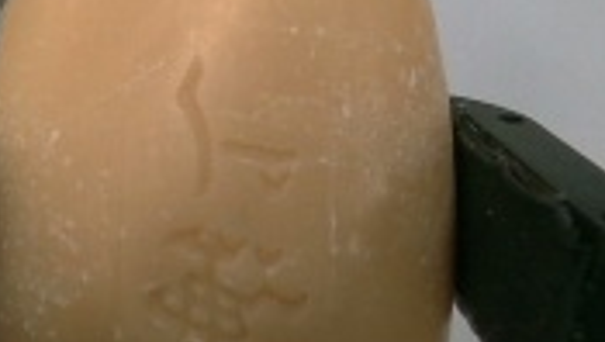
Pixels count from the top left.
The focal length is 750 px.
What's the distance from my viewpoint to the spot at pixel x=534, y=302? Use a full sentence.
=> In this image, the depth of the spot at pixel x=534, y=302 is roughly 8.5 cm.
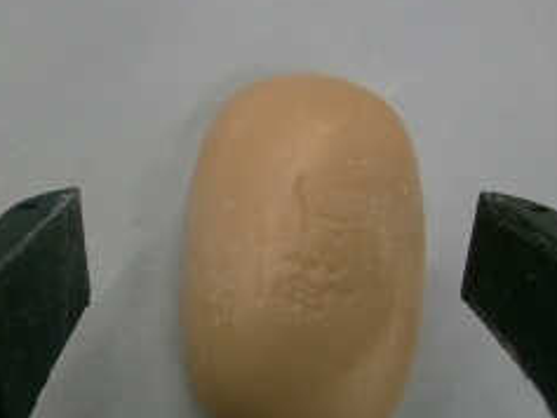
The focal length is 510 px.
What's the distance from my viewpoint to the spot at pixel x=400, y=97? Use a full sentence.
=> In this image, the depth of the spot at pixel x=400, y=97 is roughly 15.6 cm.
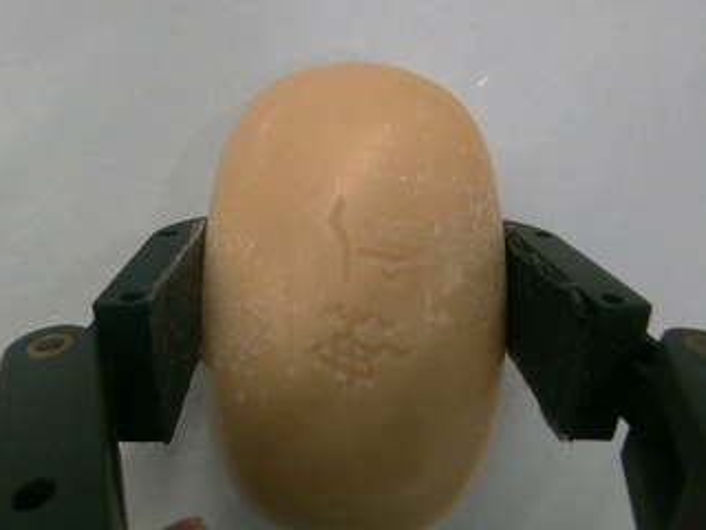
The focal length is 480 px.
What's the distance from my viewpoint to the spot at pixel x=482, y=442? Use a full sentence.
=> In this image, the depth of the spot at pixel x=482, y=442 is roughly 8.5 cm.
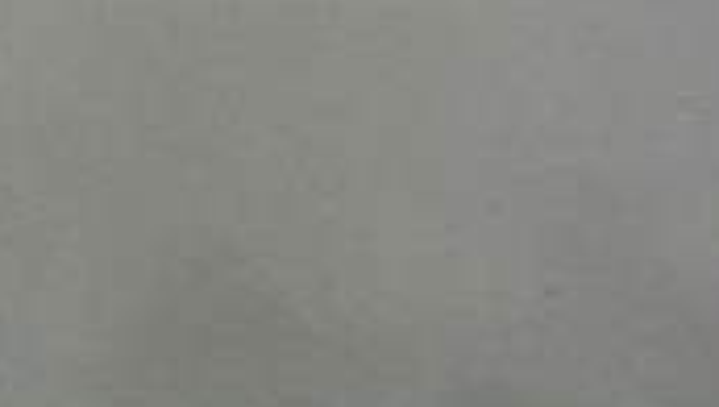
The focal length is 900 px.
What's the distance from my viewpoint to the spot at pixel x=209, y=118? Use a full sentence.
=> In this image, the depth of the spot at pixel x=209, y=118 is roughly 14.6 cm.
